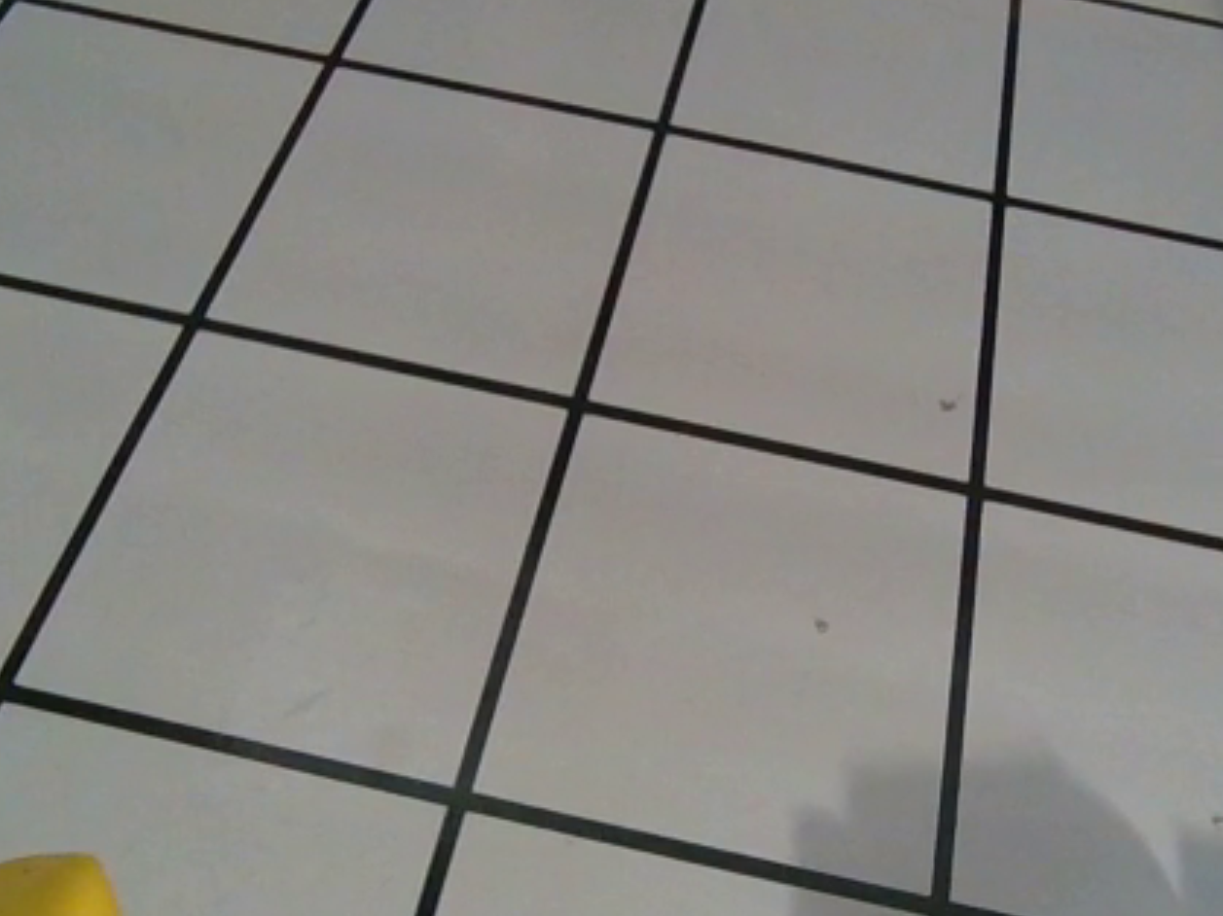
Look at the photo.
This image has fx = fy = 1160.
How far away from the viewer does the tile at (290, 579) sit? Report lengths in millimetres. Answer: About 257 mm.
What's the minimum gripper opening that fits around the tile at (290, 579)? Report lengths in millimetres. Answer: About 93 mm.
